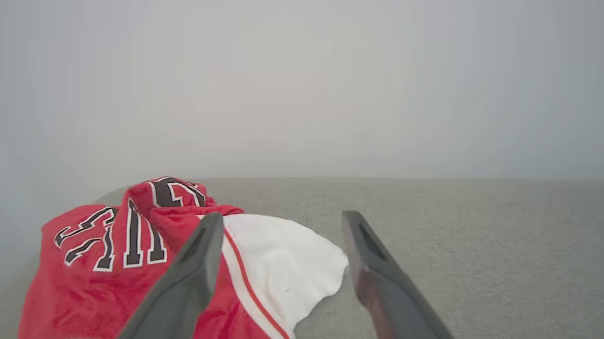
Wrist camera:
Tell me the distance from the viewpoint to the red shirt at column 76, row 306. ~20.1 cm.
Tell me the distance from the viewpoint to point column 197, row 210. ~26.5 cm.
Tell me the distance from the viewpoint to point column 269, row 277. ~23.9 cm.
Tell me the distance from the viewpoint to point column 116, row 139. ~60.8 cm.
Tell me the distance from the viewpoint to point column 514, row 7. ~47.6 cm.
Tell me the distance from the viewpoint to point column 369, row 89. ~54.9 cm.
What's the camera depth reading for point column 362, row 280? ~8.3 cm.
